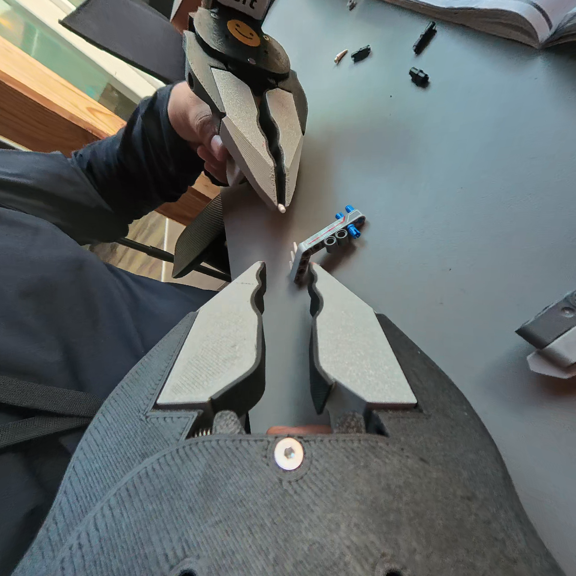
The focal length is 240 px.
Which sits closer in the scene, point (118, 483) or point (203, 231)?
point (118, 483)

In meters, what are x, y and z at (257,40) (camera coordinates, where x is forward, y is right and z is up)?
(0.188, -0.023, 0.193)

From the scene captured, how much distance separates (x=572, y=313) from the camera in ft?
0.250

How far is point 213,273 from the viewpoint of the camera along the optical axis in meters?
0.938

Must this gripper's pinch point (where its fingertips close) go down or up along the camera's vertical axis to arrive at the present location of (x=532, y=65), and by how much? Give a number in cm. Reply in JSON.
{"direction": "up", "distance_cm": 9.5}

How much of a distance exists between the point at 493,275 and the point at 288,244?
5.26 inches

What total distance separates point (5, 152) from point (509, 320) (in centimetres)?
50.1

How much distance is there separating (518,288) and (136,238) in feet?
11.772

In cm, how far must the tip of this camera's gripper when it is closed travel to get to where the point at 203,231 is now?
28.3

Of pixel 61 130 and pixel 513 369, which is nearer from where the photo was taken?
pixel 513 369

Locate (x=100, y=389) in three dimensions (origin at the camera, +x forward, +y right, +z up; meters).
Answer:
(0.199, -0.154, -0.084)

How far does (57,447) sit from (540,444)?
27.6 cm

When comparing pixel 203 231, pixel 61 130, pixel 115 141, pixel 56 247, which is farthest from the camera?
pixel 61 130

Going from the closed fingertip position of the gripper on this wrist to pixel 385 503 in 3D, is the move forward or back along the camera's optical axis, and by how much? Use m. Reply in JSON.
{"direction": "back", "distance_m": 0.109}

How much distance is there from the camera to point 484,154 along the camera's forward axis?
0.398ft

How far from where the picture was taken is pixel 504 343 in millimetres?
97

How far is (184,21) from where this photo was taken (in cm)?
53.4

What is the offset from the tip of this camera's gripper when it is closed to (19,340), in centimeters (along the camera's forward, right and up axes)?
(3.5, -20.8, -5.4)

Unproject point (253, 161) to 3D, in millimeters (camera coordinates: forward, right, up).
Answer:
(155, -22, 82)

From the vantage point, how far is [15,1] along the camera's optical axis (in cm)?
273.8

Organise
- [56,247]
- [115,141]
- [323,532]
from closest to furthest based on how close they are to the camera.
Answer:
[323,532]
[56,247]
[115,141]

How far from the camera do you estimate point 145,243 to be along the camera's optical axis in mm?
2844

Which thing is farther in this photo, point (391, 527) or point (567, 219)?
point (567, 219)

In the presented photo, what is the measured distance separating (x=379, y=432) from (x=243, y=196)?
0.868ft

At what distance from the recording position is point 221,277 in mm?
970

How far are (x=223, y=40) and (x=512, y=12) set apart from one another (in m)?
0.168

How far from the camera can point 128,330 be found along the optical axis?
9.26 inches
